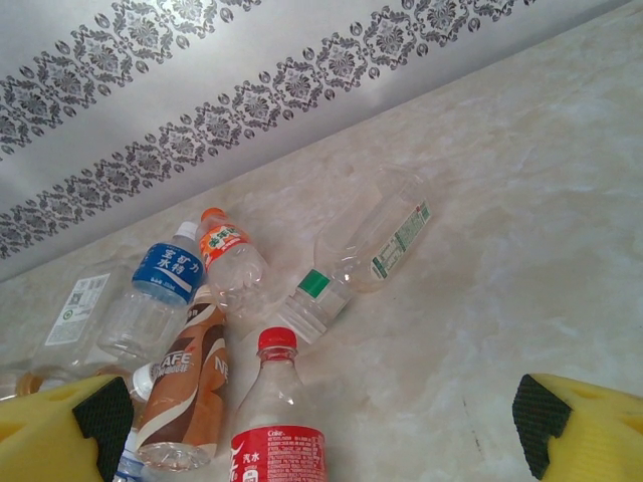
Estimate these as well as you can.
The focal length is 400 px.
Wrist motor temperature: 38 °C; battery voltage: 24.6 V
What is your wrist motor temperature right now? 38 °C
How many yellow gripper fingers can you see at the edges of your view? Two
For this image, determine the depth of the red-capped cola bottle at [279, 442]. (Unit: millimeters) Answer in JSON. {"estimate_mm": 237}
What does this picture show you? It shows a group of plastic drink bottles on a pale marbled surface, seen between two yellow gripper fingers.
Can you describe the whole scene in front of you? Several plastic drink bottles lie on a pale, marbled surface, mostly gathered on the left side, while the right side is largely clear. Behind them is a light backdrop with bands of dark ornamental pattern. Yellow gripper fingers with dark pads show at the lower left and right edges.
